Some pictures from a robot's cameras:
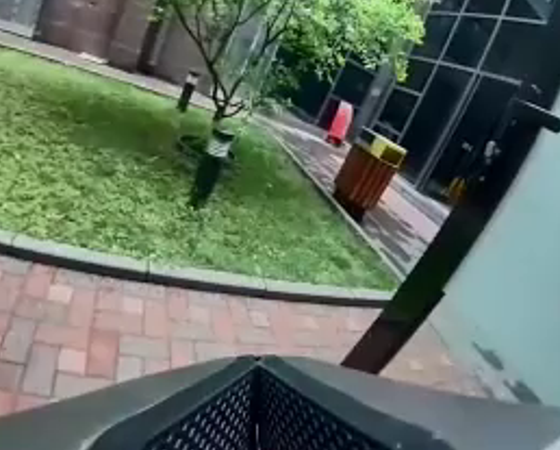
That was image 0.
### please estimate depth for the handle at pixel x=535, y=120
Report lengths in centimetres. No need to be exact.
46

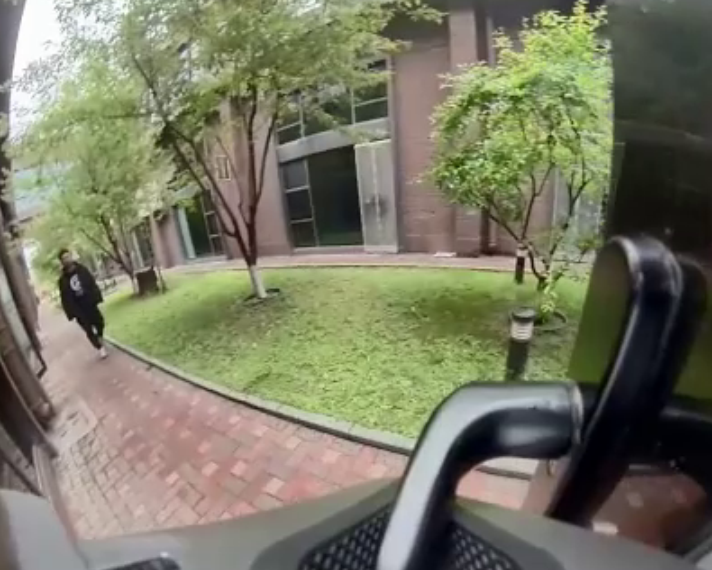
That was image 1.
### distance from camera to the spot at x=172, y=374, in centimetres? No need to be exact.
255

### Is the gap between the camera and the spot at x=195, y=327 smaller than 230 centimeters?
No.

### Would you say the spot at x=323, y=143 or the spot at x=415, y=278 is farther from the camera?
spot at x=323, y=143

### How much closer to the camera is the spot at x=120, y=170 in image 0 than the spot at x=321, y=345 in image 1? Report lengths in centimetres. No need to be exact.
54

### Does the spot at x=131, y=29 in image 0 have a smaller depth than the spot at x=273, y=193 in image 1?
Yes.

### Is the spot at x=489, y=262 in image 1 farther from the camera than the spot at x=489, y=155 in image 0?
Yes.

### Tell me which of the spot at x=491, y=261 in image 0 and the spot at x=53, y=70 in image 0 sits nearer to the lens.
spot at x=491, y=261 in image 0

